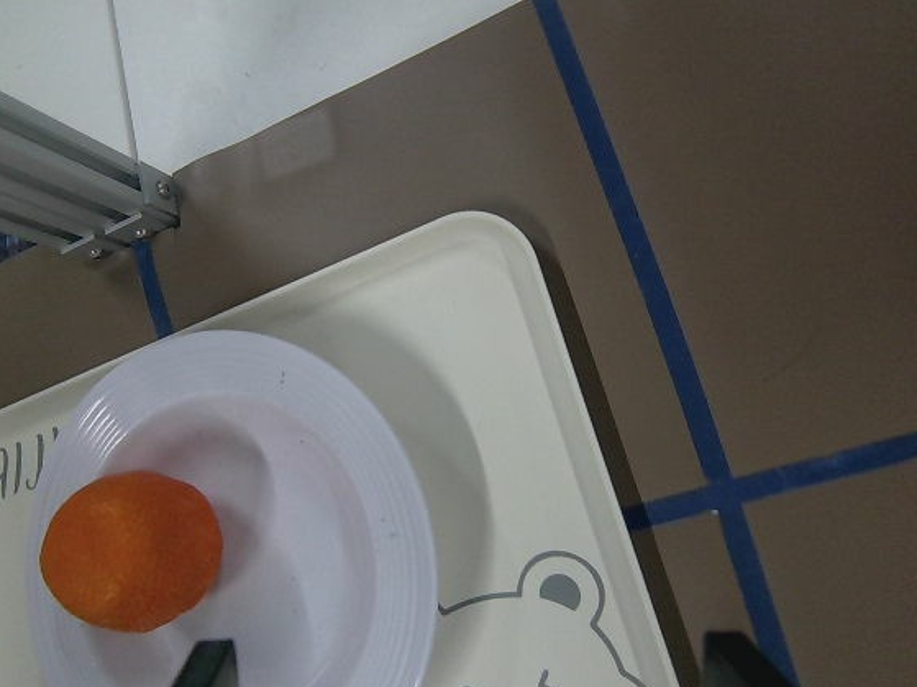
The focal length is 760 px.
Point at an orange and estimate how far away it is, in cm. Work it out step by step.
Position in the image: (133, 543)
Endpoints: (49, 523), (214, 578)
Apparent size = √((214 - 49)² + (578 - 523)²) = 174 px
Actual size ≈ 7.7 cm
Depth = focal length × actual size / apparent size = 760 × 7.7 / 174 = 33.6 cm
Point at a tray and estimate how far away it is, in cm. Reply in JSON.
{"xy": [548, 677], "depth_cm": 31.7}
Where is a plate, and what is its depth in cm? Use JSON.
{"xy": [323, 596], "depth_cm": 35.9}
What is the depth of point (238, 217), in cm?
39.7
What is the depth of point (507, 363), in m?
0.336
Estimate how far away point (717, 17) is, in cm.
31.6
